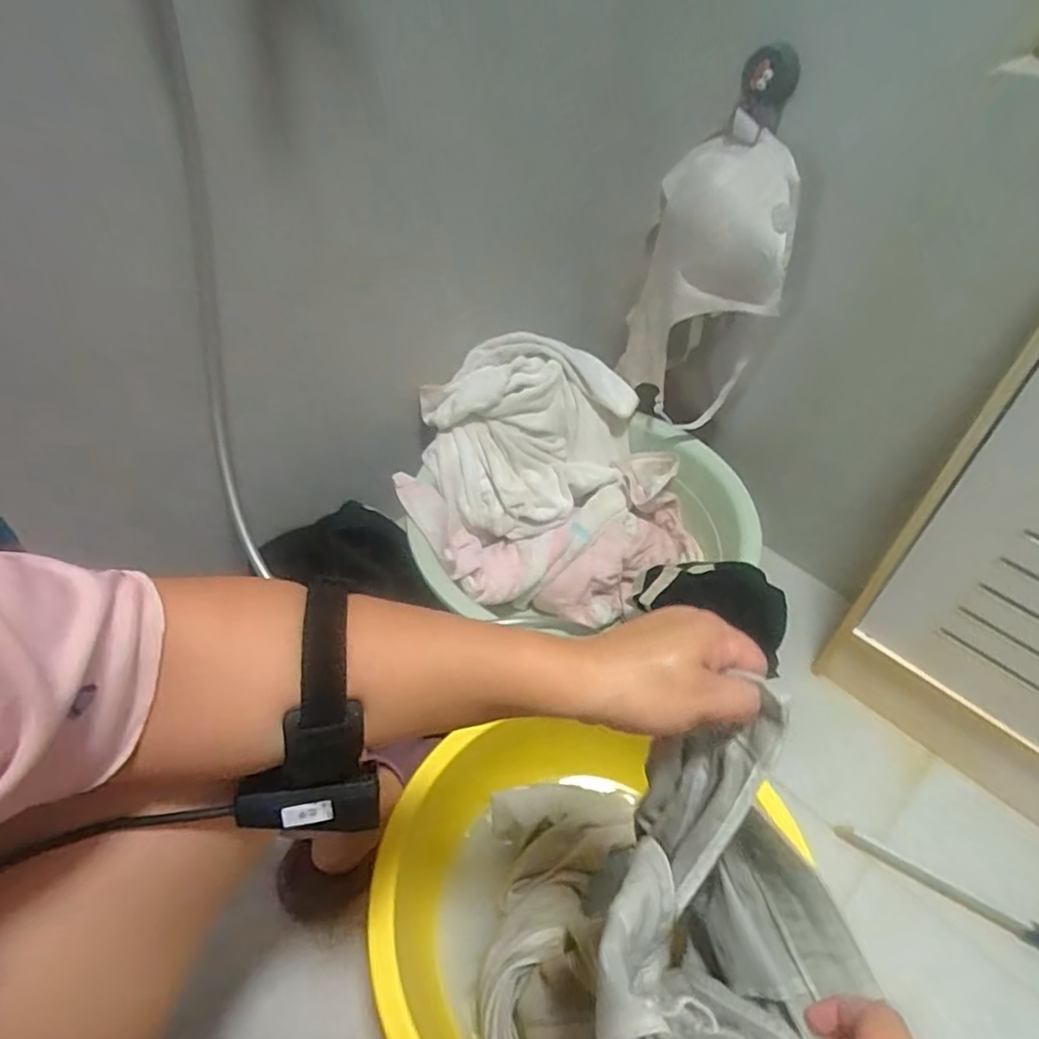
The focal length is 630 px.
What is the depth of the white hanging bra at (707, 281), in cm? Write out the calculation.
Edges: (749, 114), (668, 421)
Real size ~ 42.1 cm
Apparent size = sqrt((749 - 668)**2 + (421 - 114)**2) = 318 px
Distance = focal length * real size / apparent size = 630 * 42.1 / 318 = 83.4 cm
